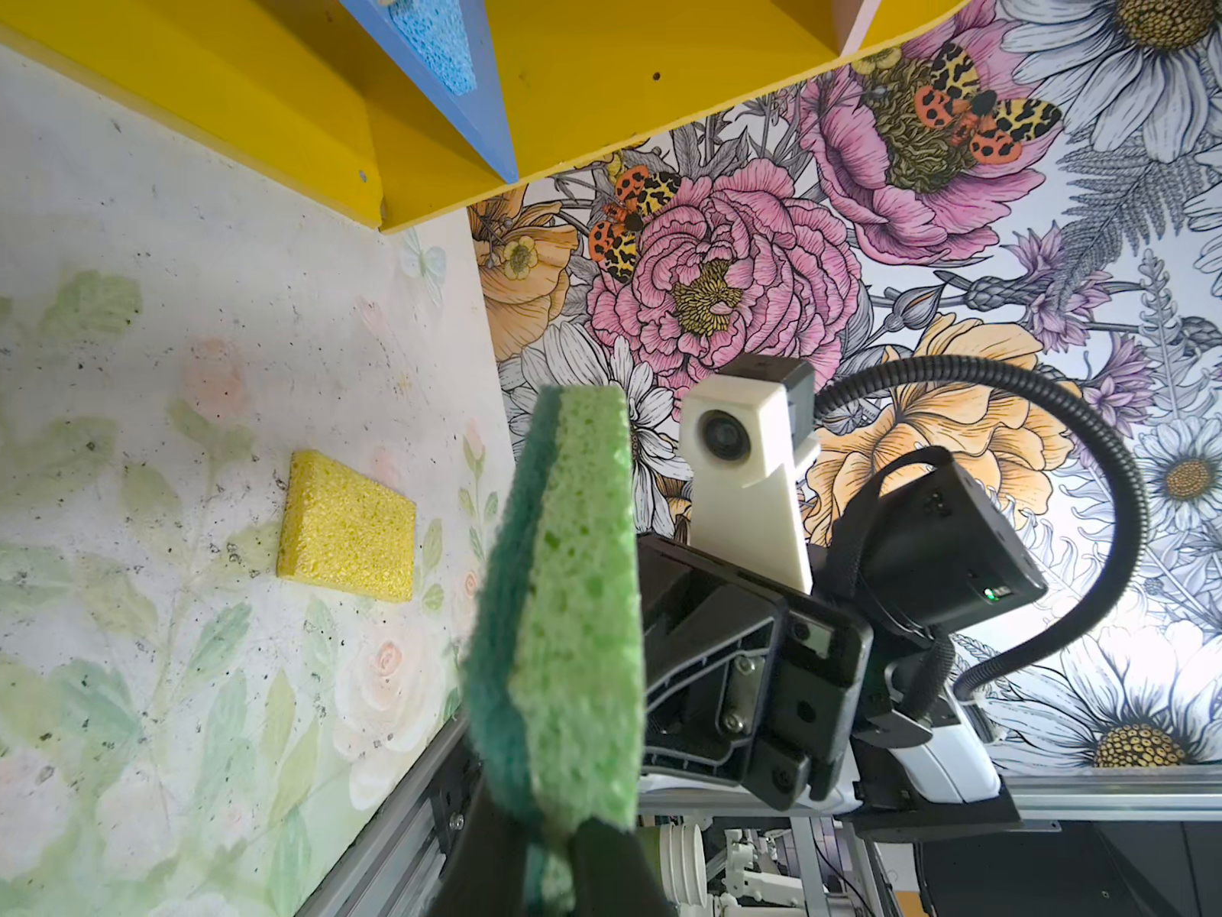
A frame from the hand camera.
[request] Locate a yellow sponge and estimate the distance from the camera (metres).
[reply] (347, 524), 0.352 meters
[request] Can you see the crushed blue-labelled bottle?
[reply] no
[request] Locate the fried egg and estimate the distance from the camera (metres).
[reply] There isn't a fried egg in this view.
